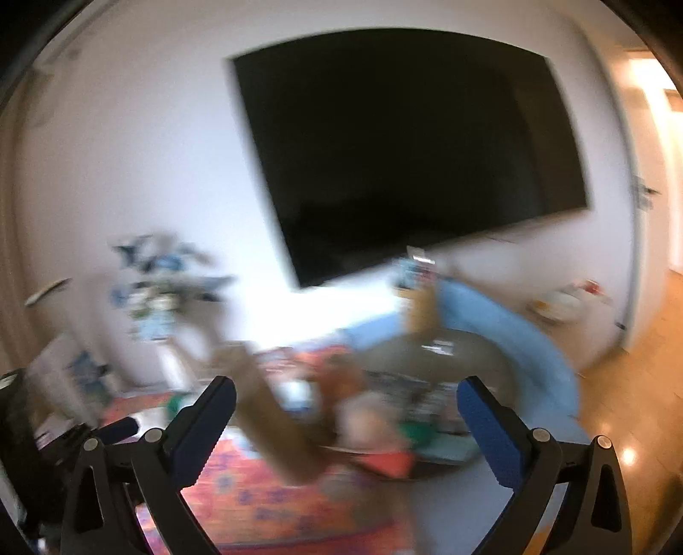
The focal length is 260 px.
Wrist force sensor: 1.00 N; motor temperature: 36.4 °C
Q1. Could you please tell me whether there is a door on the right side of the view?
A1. Yes, there is.

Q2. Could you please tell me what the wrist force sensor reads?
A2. The wrist force sensor reads 1.00 N.

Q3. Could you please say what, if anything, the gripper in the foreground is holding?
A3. Nothing; its jaws are open and empty.

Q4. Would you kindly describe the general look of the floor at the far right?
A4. Shiny and orange-brown.

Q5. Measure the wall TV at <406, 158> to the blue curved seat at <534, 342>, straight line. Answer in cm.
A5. 40.7

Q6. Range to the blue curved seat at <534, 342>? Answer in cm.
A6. 31.9

